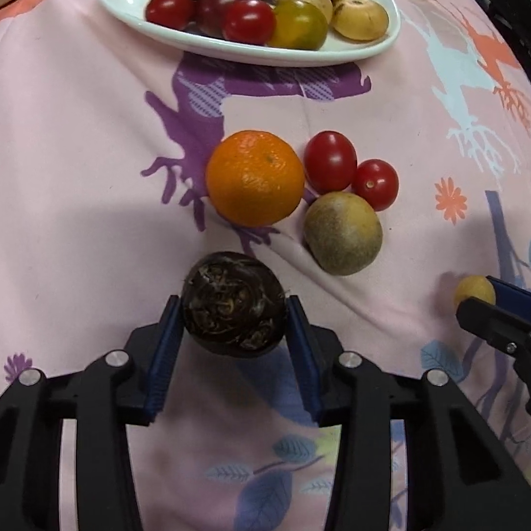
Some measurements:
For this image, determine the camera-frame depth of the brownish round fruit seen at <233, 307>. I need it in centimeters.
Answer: 10.4 centimeters.
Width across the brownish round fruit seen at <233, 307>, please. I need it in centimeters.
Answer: 3.9 centimeters.
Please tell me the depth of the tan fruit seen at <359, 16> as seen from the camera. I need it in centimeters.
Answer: 16.3 centimeters.
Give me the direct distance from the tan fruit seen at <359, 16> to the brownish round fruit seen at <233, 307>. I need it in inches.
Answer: 8.2 inches.
